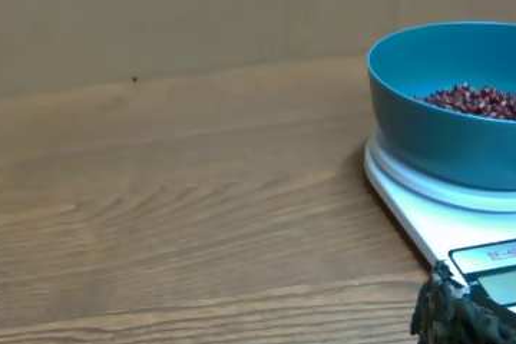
**How close are the fingertips to the blue bowl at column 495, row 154, distance-wise? Use a full sentence.**
The blue bowl sits 25.1 cm from the gripper's fingertips.

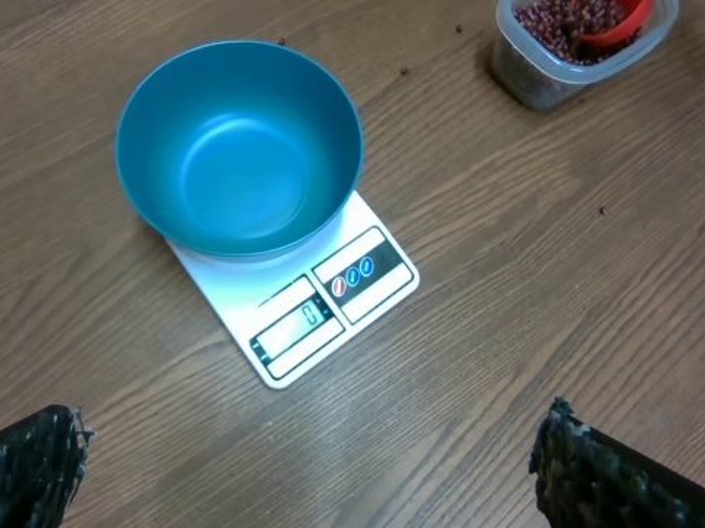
**How close are the fingertips to the blue bowl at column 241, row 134, distance-wise? Use a full sentence.**
The blue bowl sits 33.6 cm from the gripper's fingertips.

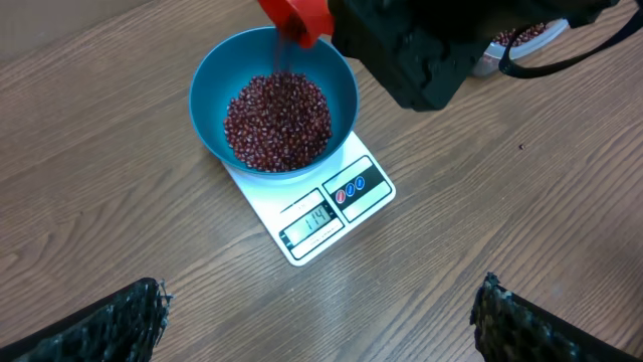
**How close are the fingertips to the blue bowl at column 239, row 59, distance-wise? Use a full sentence.**
The blue bowl sits 32.9 cm from the gripper's fingertips.

